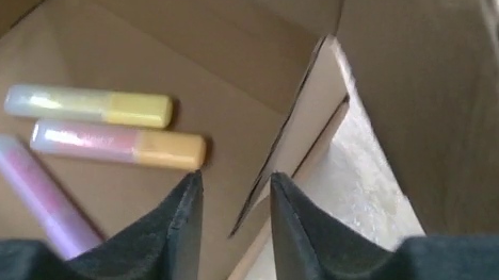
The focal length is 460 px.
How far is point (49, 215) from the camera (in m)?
0.29
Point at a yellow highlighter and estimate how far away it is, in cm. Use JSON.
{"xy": [129, 109], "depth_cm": 31.3}
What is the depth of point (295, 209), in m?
0.11
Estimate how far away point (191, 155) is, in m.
0.30
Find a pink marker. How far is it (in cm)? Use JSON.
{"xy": [73, 235], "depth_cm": 28.2}
